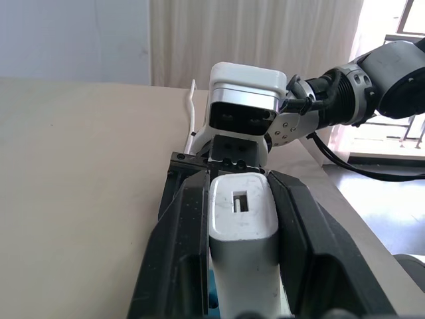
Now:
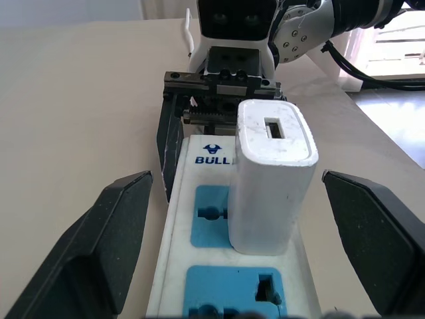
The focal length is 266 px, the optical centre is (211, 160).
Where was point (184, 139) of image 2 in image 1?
hidden
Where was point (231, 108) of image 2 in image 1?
hidden
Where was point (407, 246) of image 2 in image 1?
on the gripper
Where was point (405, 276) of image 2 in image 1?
on the gripper
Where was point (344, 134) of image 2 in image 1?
hidden
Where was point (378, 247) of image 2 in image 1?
on the gripper
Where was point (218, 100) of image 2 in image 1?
hidden
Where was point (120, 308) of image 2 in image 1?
on the gripper
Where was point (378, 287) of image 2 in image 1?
on the gripper
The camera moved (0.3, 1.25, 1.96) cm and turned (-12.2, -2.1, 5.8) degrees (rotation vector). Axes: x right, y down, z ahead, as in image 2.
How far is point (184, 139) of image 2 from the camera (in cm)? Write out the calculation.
In image 1: hidden, so can't triangulate
Depth ≈ 15.7 cm
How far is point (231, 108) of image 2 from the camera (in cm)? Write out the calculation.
In image 1: hidden, so can't triangulate
Depth ≈ 18.2 cm
